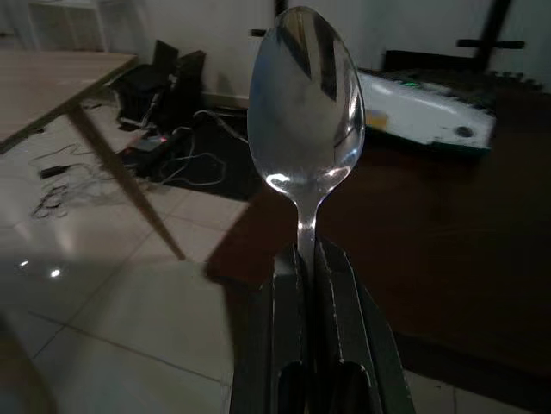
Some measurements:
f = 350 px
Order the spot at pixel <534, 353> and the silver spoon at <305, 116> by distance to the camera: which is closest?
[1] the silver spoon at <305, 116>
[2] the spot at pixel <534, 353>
1
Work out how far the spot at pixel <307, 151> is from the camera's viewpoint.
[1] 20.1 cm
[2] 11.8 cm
2
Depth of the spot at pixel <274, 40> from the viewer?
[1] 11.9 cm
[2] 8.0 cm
1
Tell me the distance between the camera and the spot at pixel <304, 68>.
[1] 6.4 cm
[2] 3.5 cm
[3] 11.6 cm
3
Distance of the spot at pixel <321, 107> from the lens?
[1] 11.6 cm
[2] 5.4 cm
1
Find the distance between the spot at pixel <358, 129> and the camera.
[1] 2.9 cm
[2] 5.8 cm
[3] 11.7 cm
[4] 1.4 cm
3
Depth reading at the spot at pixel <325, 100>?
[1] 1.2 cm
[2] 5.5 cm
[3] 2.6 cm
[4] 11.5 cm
4
